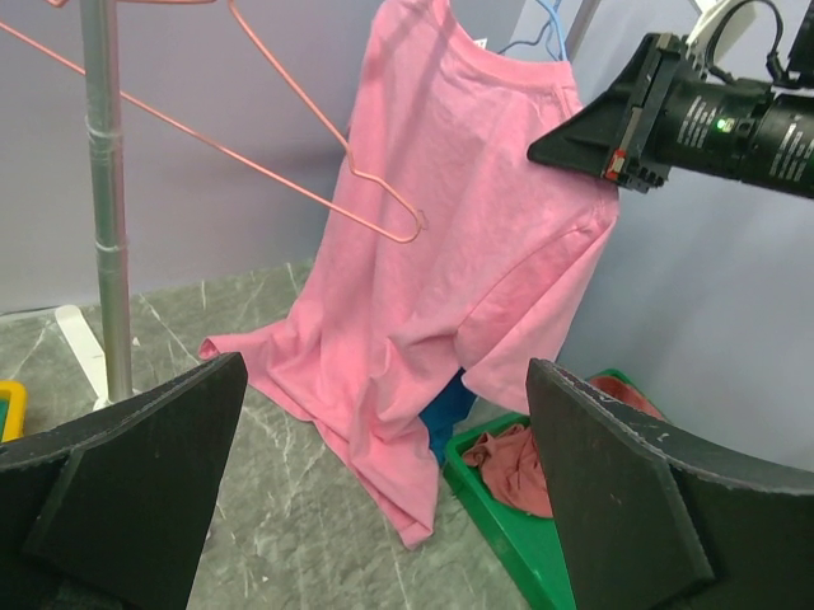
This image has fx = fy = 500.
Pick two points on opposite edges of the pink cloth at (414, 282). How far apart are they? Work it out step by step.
Physical span ≈ 47.8 cm
Endpoints: (329, 446), (530, 64)
Span in the image = sqrt((530 - 329)^2 + (446 - 64)^2) = 432 px
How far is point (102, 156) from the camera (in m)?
0.365
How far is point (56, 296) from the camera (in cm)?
67.5
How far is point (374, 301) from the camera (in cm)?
60.2
